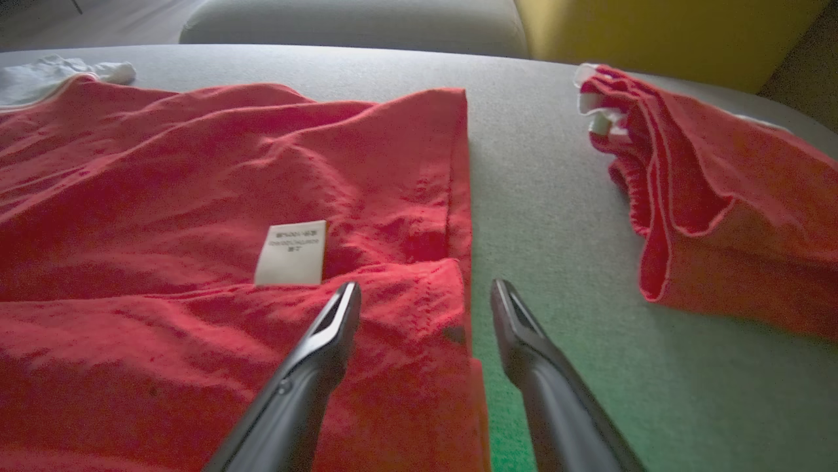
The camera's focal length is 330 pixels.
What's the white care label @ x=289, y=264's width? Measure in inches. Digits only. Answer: 1.1
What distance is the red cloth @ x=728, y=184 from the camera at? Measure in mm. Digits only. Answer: 124
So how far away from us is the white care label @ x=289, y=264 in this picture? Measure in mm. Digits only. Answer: 140
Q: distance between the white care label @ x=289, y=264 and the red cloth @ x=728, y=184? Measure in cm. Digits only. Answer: 18.1
